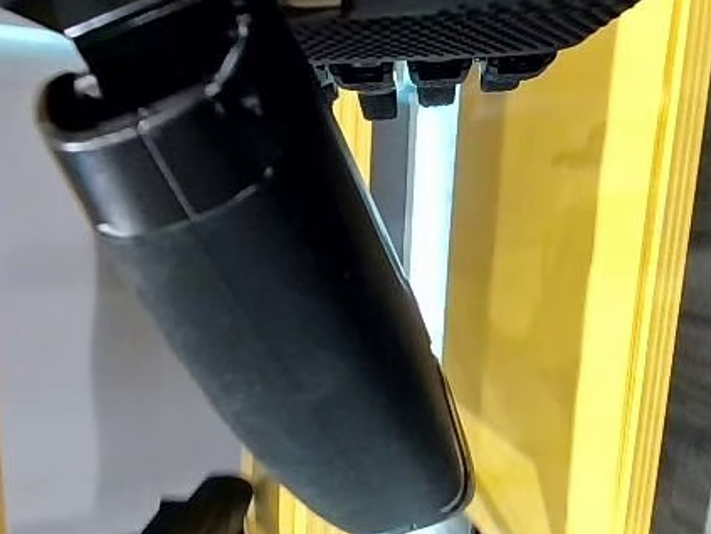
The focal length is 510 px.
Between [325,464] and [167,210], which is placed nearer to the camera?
[167,210]

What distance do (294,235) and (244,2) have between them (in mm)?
24

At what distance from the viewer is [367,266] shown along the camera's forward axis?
64 millimetres

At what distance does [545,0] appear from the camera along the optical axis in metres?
0.058

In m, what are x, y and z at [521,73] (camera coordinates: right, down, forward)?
(0.039, -0.045, 0.114)

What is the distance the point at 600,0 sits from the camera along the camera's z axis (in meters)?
0.058

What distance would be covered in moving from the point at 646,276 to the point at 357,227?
1.569 feet

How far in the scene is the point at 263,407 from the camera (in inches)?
2.72

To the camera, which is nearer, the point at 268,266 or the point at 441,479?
the point at 268,266

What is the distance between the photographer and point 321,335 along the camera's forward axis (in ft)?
0.209

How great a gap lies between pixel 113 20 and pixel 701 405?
2.818 ft

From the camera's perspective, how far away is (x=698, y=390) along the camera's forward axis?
0.706 meters

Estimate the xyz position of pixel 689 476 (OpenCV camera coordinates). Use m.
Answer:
(0.484, 0.302, 0.717)

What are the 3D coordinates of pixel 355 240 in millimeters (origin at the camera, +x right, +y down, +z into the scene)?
(0, -3, 62)

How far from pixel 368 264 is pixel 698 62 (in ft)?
1.711

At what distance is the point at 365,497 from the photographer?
0.273 feet

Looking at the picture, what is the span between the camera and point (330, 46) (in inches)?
2.94

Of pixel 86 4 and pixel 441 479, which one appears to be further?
pixel 441 479

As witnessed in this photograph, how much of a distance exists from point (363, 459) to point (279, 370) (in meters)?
0.023

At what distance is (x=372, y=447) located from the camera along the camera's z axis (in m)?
0.076

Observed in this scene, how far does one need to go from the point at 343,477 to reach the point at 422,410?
1.6 centimetres
